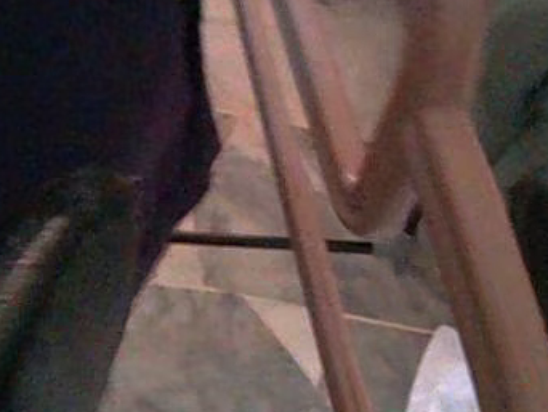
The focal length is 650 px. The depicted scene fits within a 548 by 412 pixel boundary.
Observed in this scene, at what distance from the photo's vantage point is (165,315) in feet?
2.756

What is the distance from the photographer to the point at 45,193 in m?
0.084

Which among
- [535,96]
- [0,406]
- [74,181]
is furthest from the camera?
[535,96]

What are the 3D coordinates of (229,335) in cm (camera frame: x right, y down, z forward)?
(-5.5, 16.2, 84.1)

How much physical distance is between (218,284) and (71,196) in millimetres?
800

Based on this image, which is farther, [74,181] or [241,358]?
[241,358]

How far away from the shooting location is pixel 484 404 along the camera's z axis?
0.241 ft

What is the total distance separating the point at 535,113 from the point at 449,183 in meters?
0.728

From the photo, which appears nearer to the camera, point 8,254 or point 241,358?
point 8,254

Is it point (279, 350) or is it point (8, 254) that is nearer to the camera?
point (8, 254)

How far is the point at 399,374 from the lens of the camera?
854 millimetres

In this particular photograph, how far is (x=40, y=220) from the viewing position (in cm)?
7.7

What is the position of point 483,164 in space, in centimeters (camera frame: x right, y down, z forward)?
(2.6, -0.5, 8.2)

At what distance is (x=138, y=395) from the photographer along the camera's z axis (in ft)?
2.567

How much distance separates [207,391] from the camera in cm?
80.0

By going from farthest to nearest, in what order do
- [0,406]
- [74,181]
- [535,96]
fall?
[535,96], [74,181], [0,406]

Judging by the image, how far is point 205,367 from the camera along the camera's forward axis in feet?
2.674

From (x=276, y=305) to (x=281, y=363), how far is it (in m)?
0.076

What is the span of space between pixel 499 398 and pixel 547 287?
2.3 cm

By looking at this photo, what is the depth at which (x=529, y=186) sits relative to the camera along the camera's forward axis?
0.306 ft

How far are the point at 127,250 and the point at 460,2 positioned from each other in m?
0.057

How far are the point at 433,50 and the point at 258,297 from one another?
806 millimetres

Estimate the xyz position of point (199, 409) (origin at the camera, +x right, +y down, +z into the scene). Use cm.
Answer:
(-8.7, 23.6, 78.7)
